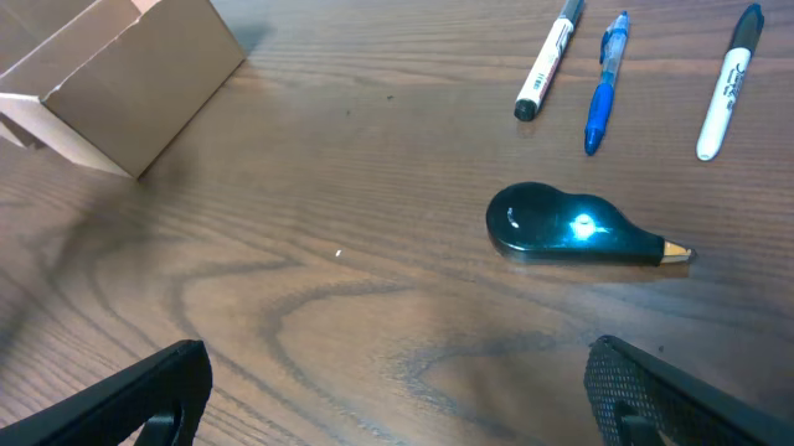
Question: If one sentence says the dispenser @ (571, 229) is not left of centre and another says the dispenser @ (571, 229) is not right of centre, which sentence is wrong, the second or the first?
Answer: the second

Question: When a scanner sweeps this picture from top to bottom, does it reach the pens @ (606, 83) later than the dispenser @ (571, 229)?
Answer: no

Question: Bucketing x into two bins where bin 0 is the right half, which does the dispenser @ (571, 229) fall in, column 0 or column 1?
Answer: column 0

Question: Ignoring the half of the frame that the pens @ (606, 83) is missing from, which half remains to look at, right or left?
Answer: right

